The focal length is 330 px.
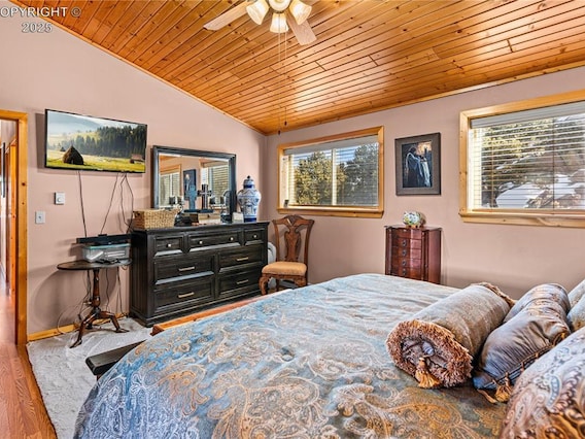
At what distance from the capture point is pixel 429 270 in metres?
3.35

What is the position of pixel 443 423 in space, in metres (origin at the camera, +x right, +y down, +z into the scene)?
(0.39, 0.53, 0.88)

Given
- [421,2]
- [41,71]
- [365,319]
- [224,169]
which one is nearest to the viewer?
[365,319]

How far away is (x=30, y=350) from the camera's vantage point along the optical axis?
114 inches

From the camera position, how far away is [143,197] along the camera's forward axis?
3.92m

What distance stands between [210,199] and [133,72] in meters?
1.74

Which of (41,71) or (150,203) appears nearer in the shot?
(41,71)

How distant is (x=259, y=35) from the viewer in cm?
300

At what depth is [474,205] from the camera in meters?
3.40

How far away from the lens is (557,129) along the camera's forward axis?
294 cm

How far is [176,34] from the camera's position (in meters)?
3.14

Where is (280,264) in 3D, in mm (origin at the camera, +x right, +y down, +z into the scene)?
(-162, 588, 4388)

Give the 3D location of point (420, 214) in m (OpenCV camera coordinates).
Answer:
(1.38, -0.05, 3.66)

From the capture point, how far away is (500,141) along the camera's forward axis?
128 inches

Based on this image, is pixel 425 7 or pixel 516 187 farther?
pixel 516 187

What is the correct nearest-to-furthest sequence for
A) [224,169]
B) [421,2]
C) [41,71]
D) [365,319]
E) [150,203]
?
[365,319] → [421,2] → [41,71] → [150,203] → [224,169]

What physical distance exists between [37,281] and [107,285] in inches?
26.0

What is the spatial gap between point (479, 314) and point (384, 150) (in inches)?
118

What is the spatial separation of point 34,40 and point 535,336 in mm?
4327

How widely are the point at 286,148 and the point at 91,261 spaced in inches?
120

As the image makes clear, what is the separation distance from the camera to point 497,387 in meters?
1.01

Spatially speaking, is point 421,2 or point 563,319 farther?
point 421,2

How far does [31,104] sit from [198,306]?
2645 mm
